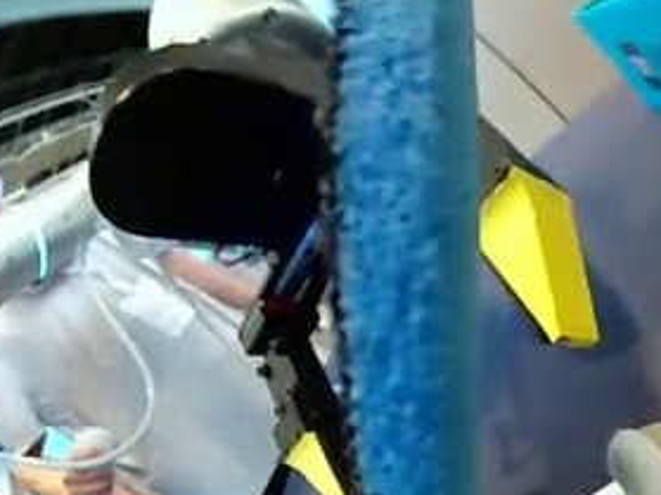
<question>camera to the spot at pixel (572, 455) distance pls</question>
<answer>221 mm.</answer>
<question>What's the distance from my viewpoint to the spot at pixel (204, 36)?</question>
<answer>217 mm.</answer>
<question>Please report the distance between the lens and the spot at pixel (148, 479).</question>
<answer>675 mm.</answer>
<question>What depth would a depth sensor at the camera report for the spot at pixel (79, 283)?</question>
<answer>750 mm.</answer>
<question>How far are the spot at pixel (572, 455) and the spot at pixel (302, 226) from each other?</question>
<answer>180 mm.</answer>
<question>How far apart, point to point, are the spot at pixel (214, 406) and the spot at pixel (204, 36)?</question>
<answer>636 mm.</answer>
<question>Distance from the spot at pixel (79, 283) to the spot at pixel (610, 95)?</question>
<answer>854 mm.</answer>
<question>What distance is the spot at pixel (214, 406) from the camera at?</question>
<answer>742 mm.</answer>
